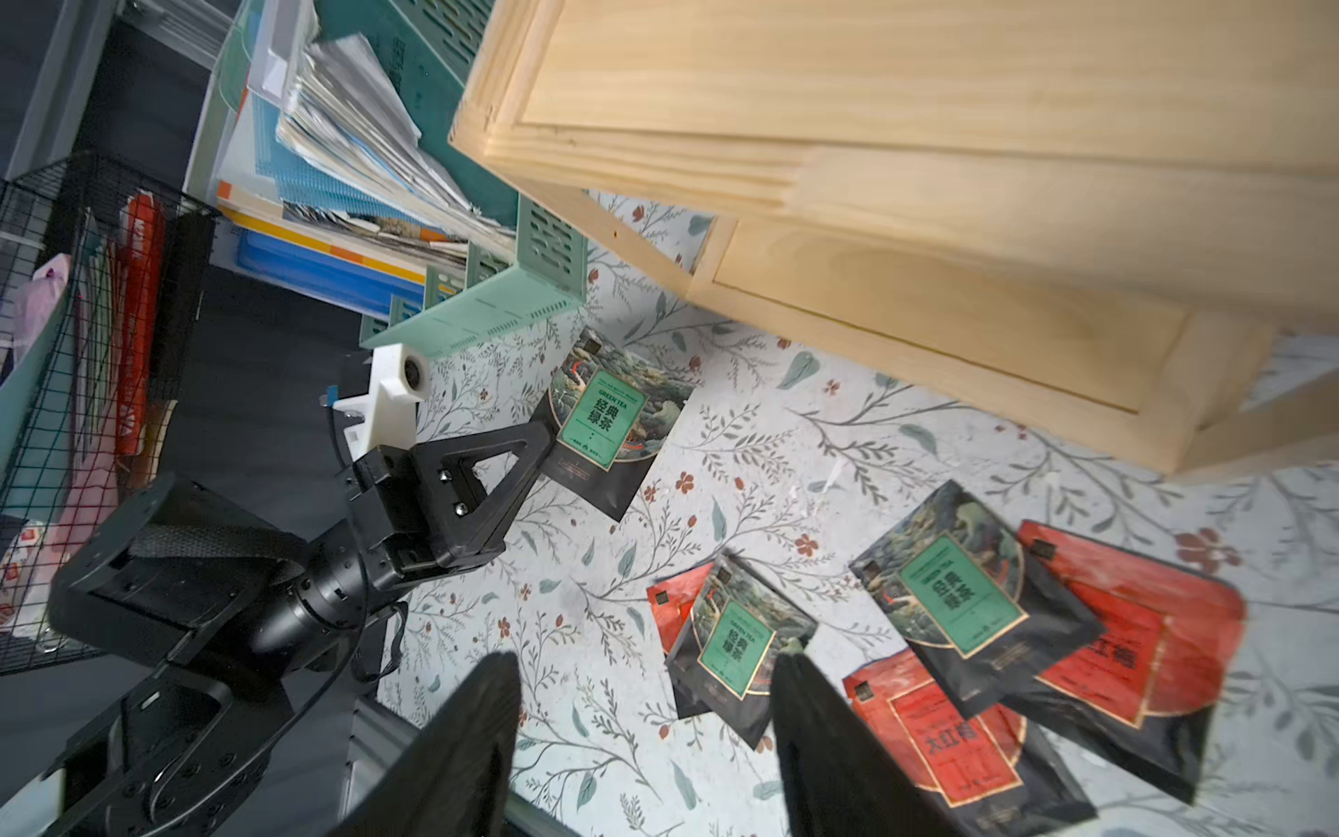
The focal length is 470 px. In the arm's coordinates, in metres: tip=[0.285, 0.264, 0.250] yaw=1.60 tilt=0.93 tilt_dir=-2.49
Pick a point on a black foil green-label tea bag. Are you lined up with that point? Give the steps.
Black foil green-label tea bag: pixel (987, 617)
Where the gripper would land, going straight down: (652, 677)
Offset right in the picture ≈ 0.042 m
Offset up in the picture ≈ -0.011 m (measured in the arm's xy plane; from this camera angle, the point appears above the landing spot)
Picture right, in the arm's axes = (cos(yaw), sin(yaw)) = (cos(1.60), sin(1.60)) = (-0.029, 1.000)
Picture up, in the arm's axes = (-sin(yaw), cos(yaw)) = (-1.000, -0.029)
Move = offset right × picture right + offset up × picture up = 0.042 × (-0.029, 1.000) + (-0.011) × (-1.000, -0.029) = (0.010, 0.042) m
New position = tip + move = (0.285, 0.264) + (0.010, 0.042) = (0.295, 0.306) m
Distance to move = √(0.010² + 0.042²) = 0.043 m
Lined up (within 0.02 m)? 0.043 ≥ 0.02, so no
